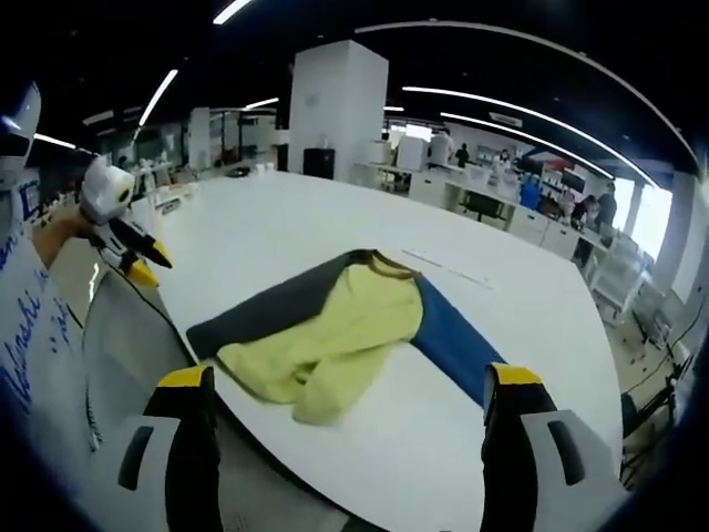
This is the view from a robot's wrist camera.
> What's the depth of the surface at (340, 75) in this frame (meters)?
~2.300 meters
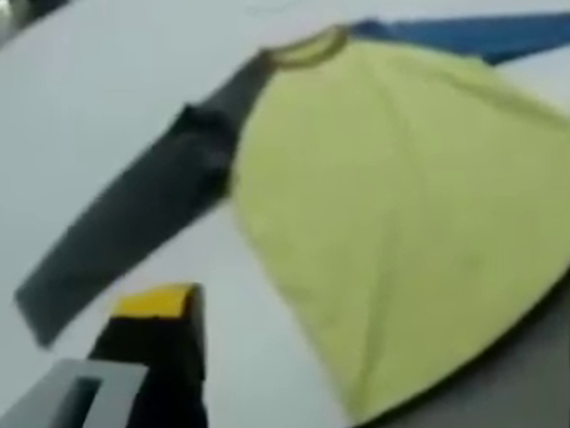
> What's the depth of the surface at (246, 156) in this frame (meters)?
~0.379 meters
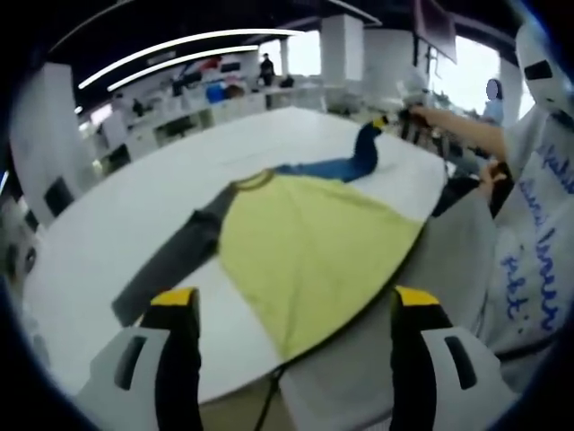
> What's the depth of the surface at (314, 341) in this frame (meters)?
~0.220 meters
